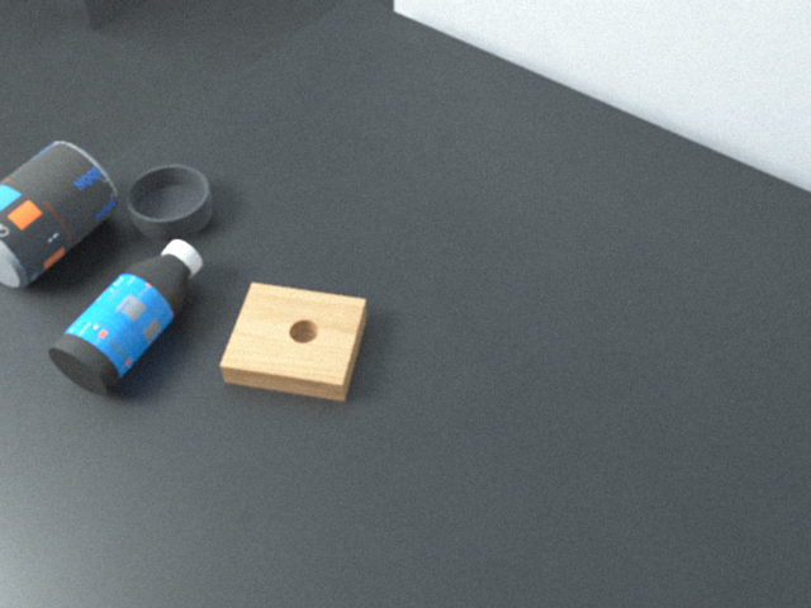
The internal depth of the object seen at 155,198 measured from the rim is 2 cm.
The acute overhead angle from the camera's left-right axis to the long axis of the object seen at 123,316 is 62 deg.
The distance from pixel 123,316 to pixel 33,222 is 12 cm.
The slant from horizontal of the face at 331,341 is 0 deg.
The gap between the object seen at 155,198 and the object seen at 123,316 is 3 cm.
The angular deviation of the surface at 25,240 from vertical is 29 deg.
